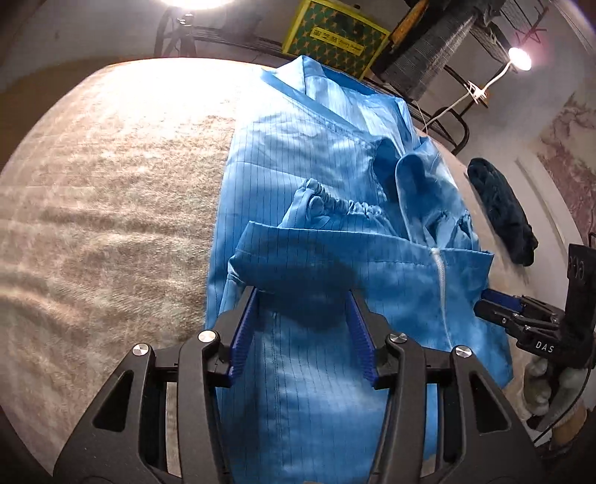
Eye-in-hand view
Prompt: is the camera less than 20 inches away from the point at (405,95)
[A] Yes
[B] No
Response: [B] No

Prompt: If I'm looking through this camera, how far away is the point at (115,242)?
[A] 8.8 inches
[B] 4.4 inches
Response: [B] 4.4 inches

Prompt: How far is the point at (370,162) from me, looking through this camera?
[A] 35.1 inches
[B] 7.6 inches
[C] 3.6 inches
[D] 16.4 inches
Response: [B] 7.6 inches

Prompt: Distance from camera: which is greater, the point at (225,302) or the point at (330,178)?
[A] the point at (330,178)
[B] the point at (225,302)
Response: [A] the point at (330,178)

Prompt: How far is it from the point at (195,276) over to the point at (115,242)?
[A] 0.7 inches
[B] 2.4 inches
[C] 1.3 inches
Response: [B] 2.4 inches

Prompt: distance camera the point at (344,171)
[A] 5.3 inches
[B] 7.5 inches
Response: [B] 7.5 inches

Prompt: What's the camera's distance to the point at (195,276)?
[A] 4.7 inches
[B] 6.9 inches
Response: [A] 4.7 inches

